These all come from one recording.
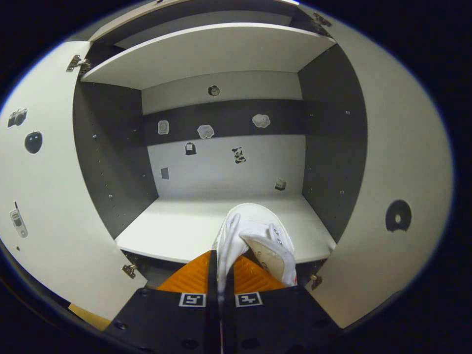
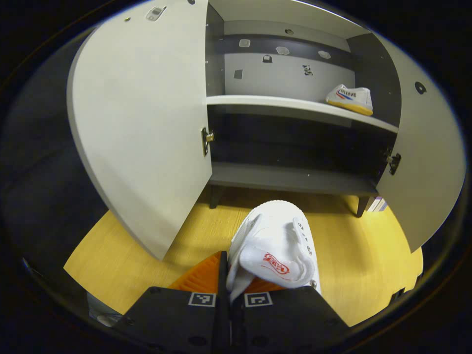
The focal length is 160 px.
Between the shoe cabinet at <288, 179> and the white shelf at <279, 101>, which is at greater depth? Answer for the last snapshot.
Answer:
the shoe cabinet
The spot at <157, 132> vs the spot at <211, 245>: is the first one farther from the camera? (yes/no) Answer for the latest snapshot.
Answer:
no
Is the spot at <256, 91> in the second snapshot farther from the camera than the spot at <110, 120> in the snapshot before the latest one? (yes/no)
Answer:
yes
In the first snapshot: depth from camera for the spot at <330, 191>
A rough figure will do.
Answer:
29 cm
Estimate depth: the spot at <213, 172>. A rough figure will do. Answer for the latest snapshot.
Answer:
39 cm
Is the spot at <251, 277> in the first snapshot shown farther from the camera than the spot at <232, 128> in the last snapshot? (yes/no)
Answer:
no
